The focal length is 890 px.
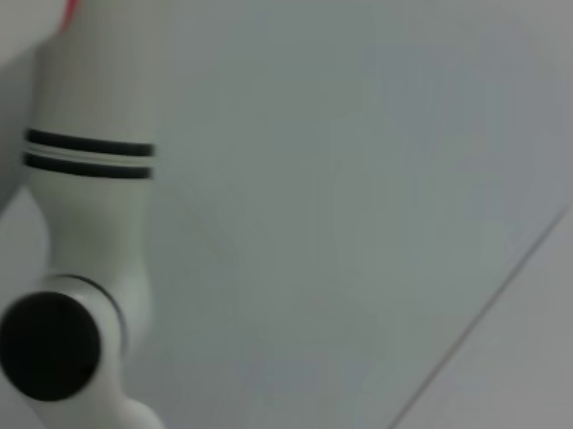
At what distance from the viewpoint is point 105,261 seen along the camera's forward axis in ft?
1.63

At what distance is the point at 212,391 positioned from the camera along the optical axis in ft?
2.55

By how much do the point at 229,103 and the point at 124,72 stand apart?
30.9 cm

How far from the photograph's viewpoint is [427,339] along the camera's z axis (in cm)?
76.2

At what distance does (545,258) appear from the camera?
29.71 inches

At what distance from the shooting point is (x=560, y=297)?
0.75 meters

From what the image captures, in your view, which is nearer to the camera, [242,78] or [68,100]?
[68,100]

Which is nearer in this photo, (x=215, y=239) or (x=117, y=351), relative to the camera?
(x=117, y=351)

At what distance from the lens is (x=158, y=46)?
0.48 metres

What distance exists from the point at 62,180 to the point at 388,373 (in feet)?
1.27

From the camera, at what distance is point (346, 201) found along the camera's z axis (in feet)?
2.53

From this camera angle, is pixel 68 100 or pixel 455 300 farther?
pixel 455 300

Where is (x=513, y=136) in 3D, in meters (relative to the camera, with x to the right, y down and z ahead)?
(0.191, -0.066, 0.759)

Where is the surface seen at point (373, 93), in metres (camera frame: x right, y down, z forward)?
(0.074, -0.103, 0.769)

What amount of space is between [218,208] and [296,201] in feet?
0.23

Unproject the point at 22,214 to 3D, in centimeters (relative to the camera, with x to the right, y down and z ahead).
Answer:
(-23.3, 0.0, 78.8)

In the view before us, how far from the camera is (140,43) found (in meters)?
0.47

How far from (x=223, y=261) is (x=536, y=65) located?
31.3 centimetres

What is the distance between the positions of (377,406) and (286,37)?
0.33 m

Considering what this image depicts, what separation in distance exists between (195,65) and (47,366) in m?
0.37

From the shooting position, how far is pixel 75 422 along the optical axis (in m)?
0.49
